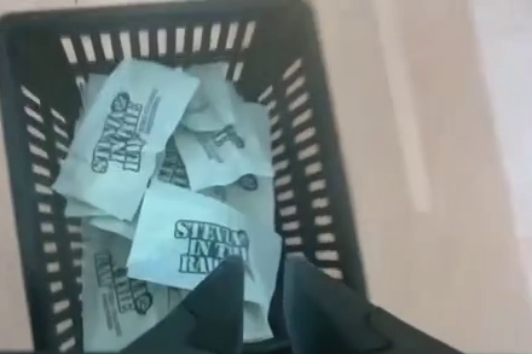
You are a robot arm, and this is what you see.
* **the Stevia packet at (190, 251) approach depth from fingertips:** 2.7 cm
* **lateral correction for the Stevia packet at (190, 251):** Left by 2.3 cm
